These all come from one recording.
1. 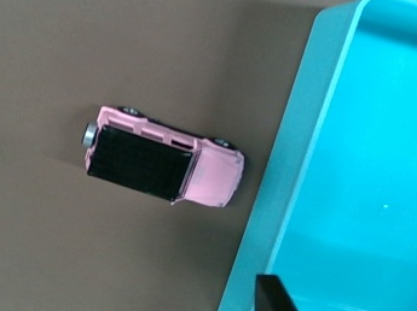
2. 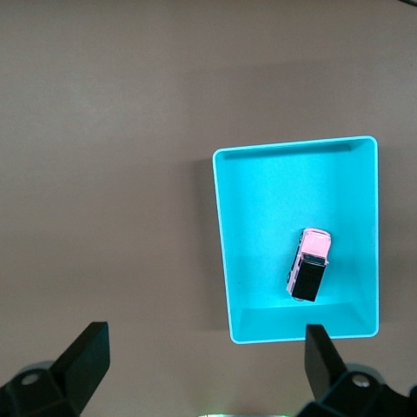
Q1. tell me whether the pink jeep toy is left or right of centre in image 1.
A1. left

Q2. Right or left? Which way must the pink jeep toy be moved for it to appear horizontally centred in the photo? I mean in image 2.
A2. left

